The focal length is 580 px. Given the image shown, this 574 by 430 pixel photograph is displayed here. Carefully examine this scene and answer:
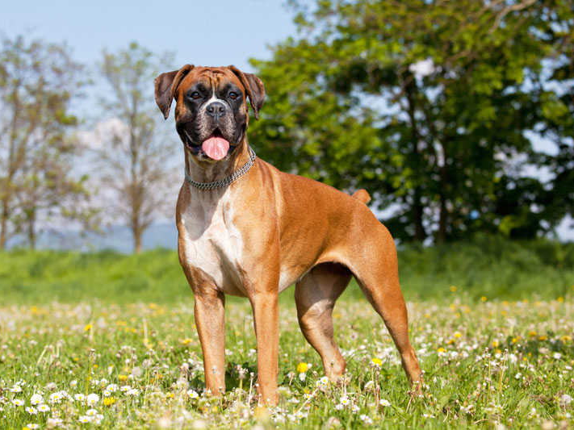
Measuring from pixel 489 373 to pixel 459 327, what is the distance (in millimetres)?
2122

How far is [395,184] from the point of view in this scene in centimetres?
1867

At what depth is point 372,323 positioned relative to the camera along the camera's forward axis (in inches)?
256

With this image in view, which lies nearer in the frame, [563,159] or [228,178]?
[228,178]

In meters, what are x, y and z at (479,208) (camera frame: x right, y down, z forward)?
(6.92, -0.23, 21.09)

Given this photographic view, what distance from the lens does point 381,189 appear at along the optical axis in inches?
883

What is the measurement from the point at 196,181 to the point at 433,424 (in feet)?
6.34

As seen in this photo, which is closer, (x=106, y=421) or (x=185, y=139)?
(x=106, y=421)

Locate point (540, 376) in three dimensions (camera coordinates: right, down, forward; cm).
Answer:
(179, 114, 415)

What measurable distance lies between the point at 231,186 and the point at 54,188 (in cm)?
2329

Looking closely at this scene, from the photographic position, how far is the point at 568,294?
453 inches

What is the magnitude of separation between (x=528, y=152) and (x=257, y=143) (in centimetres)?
931

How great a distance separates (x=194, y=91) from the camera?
3524mm

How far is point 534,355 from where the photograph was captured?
5161 mm

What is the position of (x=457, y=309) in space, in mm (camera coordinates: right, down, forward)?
(2530, 1403, 8703)

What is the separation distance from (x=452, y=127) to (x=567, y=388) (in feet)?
54.3

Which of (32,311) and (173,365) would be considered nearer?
(173,365)

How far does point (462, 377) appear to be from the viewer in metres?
4.26

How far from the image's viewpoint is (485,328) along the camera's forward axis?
6387mm

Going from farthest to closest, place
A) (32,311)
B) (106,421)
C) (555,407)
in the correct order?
1. (32,311)
2. (555,407)
3. (106,421)

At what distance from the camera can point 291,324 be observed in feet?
23.6

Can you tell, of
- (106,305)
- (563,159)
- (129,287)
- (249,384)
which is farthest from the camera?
(563,159)

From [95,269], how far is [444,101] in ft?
42.2
